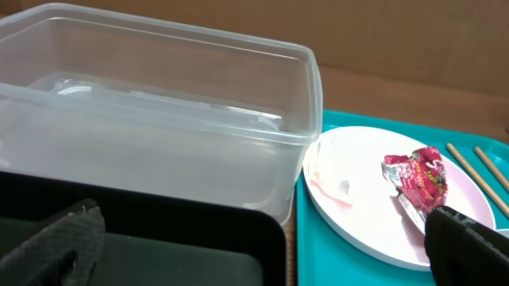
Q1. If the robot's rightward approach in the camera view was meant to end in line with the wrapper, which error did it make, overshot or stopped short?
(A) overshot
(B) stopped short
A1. B

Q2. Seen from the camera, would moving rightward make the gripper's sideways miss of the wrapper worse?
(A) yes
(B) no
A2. B

